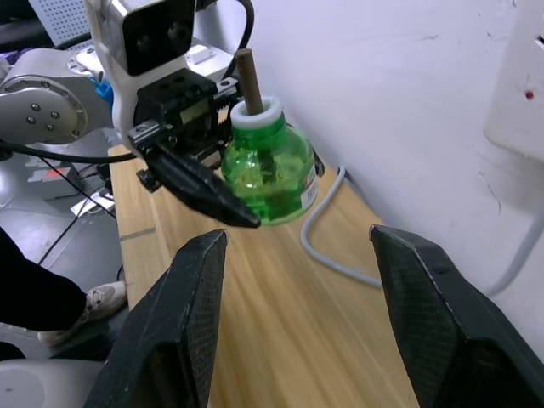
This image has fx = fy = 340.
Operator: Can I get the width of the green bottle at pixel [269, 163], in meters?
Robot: 0.042
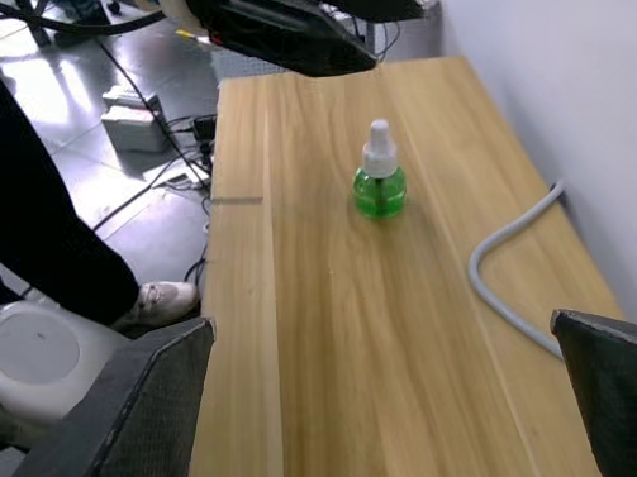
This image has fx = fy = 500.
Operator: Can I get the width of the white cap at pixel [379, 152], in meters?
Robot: 0.025
